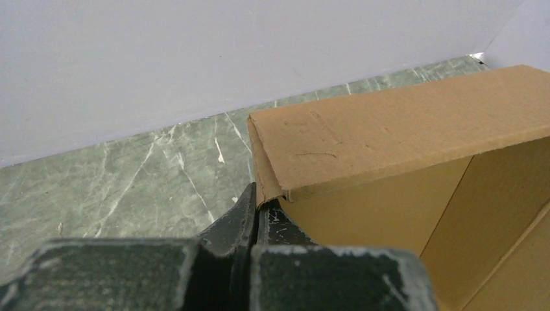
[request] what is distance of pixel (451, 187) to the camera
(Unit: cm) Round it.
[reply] 24 cm
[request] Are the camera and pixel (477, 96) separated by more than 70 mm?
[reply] Yes
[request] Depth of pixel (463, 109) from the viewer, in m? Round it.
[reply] 0.14 m
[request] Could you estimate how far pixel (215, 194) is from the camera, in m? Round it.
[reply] 0.39 m
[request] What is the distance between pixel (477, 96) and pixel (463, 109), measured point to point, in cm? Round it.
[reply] 2 cm
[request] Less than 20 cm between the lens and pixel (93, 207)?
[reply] No
